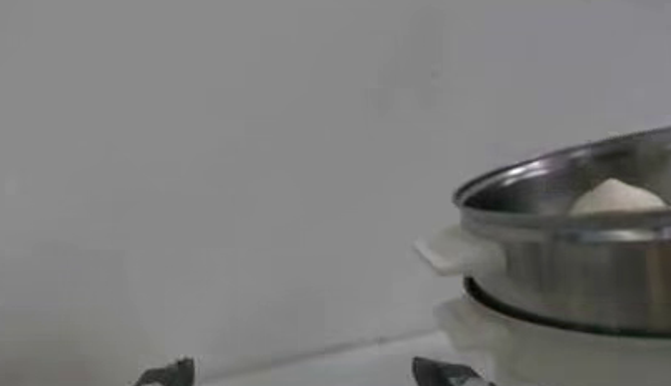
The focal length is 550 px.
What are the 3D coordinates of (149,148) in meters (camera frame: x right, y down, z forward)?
(-0.231, -0.054, 0.661)

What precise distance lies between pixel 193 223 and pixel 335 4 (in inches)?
12.40

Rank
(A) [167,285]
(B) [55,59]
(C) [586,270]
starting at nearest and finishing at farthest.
(C) [586,270] < (B) [55,59] < (A) [167,285]

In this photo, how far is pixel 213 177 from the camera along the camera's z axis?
676 mm

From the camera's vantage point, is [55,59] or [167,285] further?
[167,285]

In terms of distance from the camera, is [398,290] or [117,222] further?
[398,290]

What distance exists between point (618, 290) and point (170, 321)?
1.795 feet

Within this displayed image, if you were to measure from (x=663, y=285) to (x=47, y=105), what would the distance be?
0.638 meters

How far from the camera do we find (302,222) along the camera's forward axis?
0.697m

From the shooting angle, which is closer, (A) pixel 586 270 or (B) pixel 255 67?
(A) pixel 586 270

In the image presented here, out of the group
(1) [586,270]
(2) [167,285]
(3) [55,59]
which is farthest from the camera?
(2) [167,285]

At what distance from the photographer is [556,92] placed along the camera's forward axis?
70.8cm

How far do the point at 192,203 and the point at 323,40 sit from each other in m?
0.254

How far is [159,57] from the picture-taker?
64.7 centimetres

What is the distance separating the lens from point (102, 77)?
641 mm

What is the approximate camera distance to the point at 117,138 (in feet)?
2.144

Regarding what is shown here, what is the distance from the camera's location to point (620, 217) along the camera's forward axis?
306 mm

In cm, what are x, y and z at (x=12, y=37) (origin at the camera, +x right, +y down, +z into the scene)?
(-38.1, -18.4, 62.1)

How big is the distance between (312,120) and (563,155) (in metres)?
0.285

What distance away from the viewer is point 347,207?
0.702m

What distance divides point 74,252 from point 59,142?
0.140 metres

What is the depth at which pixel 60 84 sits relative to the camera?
63.6cm

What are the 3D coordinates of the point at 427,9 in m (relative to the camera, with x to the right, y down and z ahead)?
(0.105, -0.214, 0.678)
